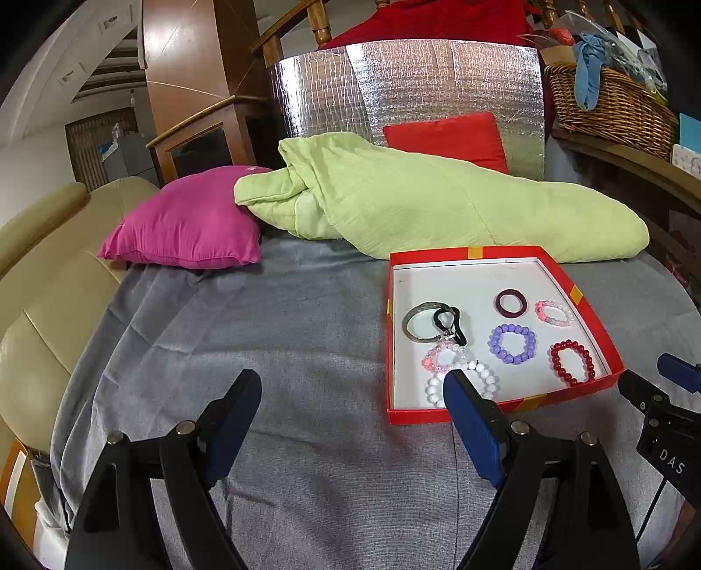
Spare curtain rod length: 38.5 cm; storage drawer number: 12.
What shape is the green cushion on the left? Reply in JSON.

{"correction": "The cushion on the left is pink, not green.", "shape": "roughly rectangular"}

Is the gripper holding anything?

No, the gripper jaws are open and empty.

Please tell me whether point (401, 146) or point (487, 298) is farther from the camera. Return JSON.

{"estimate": "point (401, 146)"}

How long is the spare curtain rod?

The spare curtain rod is 38.5 cm long.

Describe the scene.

Black gripper arms reach over a surface covered with a grey sheet, where a shallow red-edged box holds several bracelets. Behind it are a bright pink cushion, a rumpled light green cover and a red cushion against a shiny silver panel. A cream padded seat is on the left, and a wicker basket full of items sits at the upper right.

